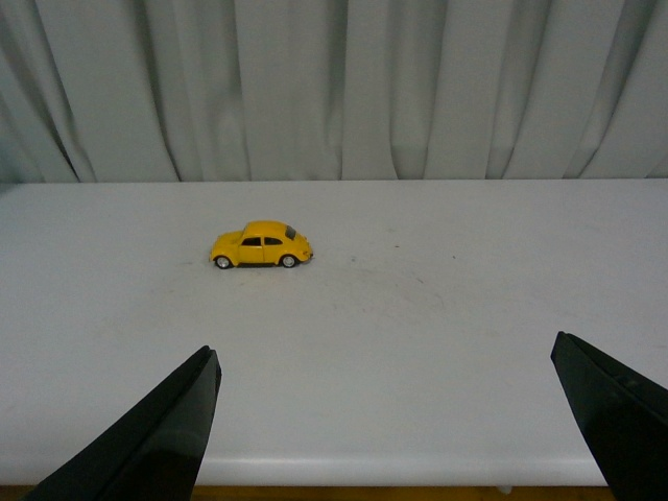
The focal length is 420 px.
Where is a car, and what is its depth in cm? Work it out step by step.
Pixel: (267, 242)
Edges: (214, 245), (309, 243)
Size in the image = √((309 − 214)² + (245 − 243)²) = 95 px
Real size ≈ 10.9 cm
Distance from the camera = focal length × real size / size in the image = 420 × 10.9 / 95 = 48.2 cm
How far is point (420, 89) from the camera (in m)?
0.60
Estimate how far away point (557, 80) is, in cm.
58.4
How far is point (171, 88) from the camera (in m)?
0.60
